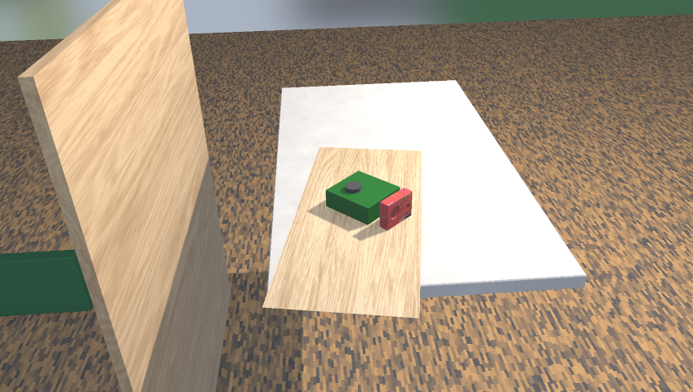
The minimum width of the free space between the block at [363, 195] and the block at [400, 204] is 21 mm.
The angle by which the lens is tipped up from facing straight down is 59 degrees.
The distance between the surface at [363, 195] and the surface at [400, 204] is 84 mm.
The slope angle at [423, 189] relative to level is 1 degree.
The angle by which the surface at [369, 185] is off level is 0 degrees.
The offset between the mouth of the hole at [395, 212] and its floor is 5 mm.
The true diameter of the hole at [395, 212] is 29 mm.
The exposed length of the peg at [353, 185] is 9 mm.
